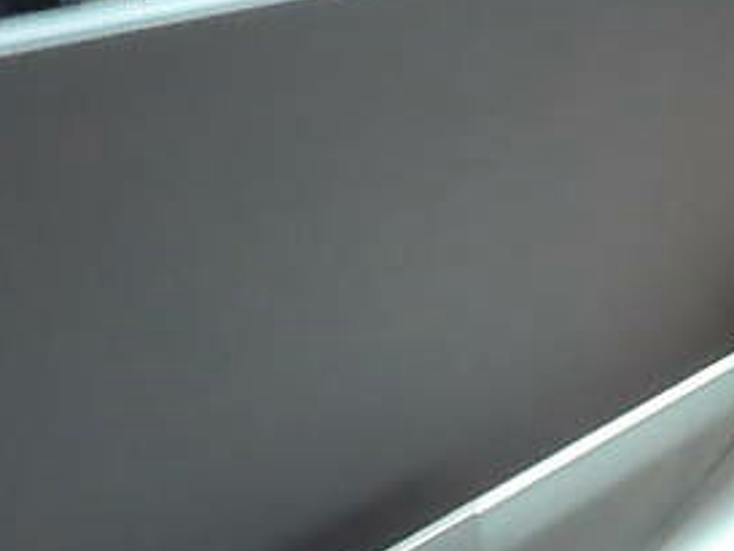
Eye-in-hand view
### I wonder if the point at <280, 447> is further away from the camera than the point at <329, 17>. Return a boolean.
true

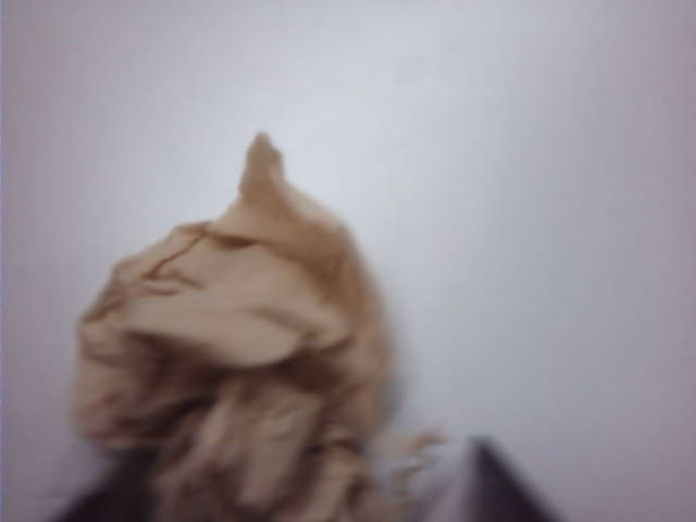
### I wonder if the point at <305, 187> is further away from the camera than the point at <232, 270>. Return a boolean.
true

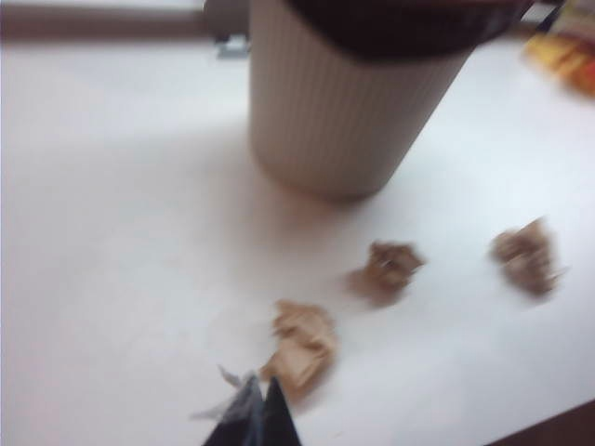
### I wonder if the point at <171, 42> is further away from the camera than the point at <400, 145>. Return a boolean.
true

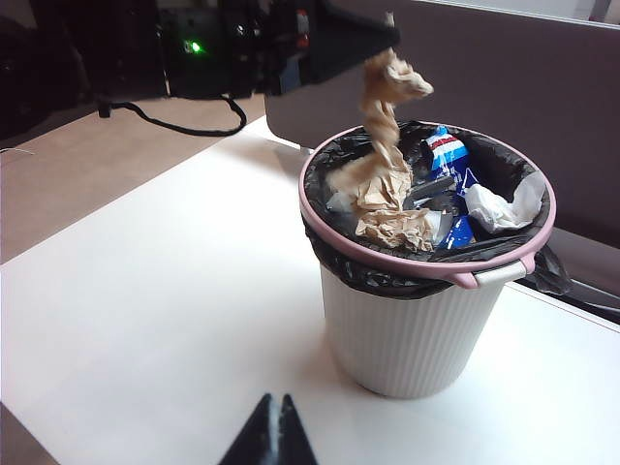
### I wonder if the point at <25, 196> is further away from the camera than the point at <349, 376>. Return a boolean.
true

